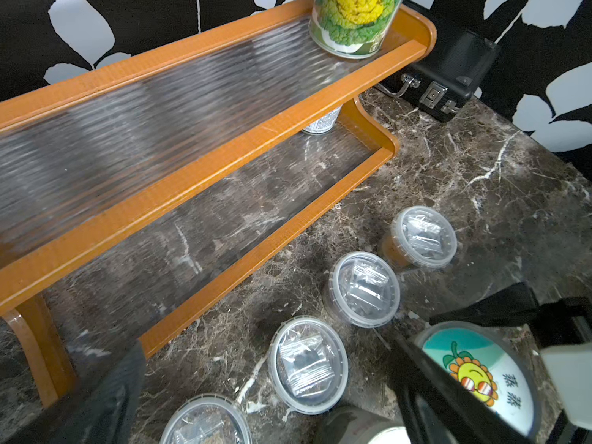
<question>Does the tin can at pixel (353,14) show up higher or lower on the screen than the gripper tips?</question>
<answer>The tin can at pixel (353,14) is higher in the image.</answer>
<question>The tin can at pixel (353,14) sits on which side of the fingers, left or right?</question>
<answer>The tin can at pixel (353,14)? right.</answer>
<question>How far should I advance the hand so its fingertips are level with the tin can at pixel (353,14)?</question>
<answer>22.3cm ahead.</answer>
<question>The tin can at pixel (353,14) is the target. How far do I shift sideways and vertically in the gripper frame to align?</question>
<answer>Move the gripper 8.0cm to the right and 13.2cm up.</answer>
